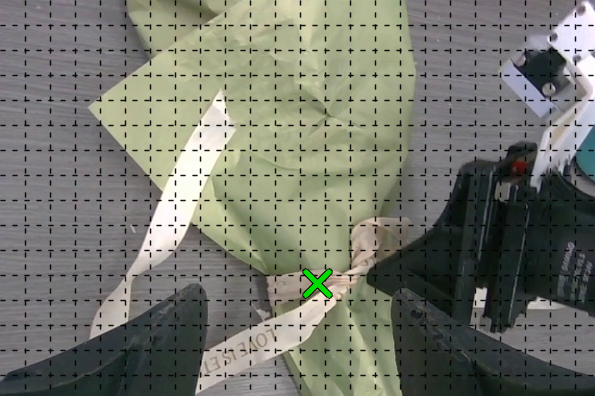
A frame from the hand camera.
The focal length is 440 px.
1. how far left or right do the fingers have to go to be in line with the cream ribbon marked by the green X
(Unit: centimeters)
Right 1.1 centimetres.
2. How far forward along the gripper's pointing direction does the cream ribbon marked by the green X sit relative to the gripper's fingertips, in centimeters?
8.5 centimetres.
